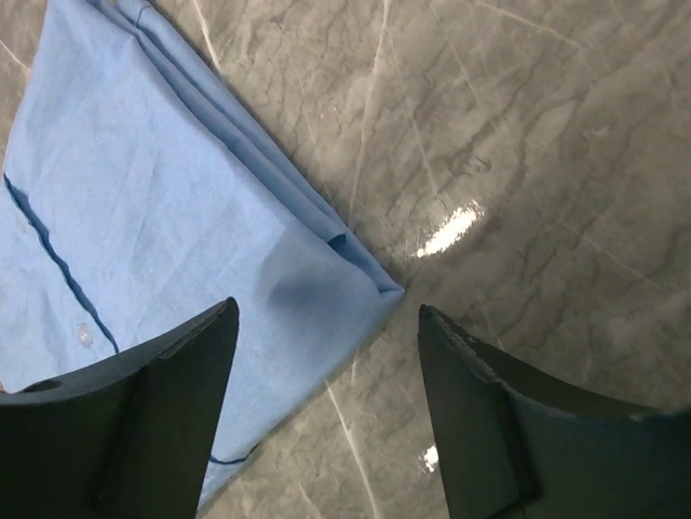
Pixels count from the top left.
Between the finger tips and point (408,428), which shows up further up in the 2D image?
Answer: The finger tips are further up in the 2D image.
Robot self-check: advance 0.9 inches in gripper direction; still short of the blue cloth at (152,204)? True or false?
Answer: True
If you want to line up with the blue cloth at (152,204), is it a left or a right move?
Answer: Easy: left.
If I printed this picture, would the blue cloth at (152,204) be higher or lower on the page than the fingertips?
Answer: In the picture, the blue cloth at (152,204) appears higher than the fingertips.
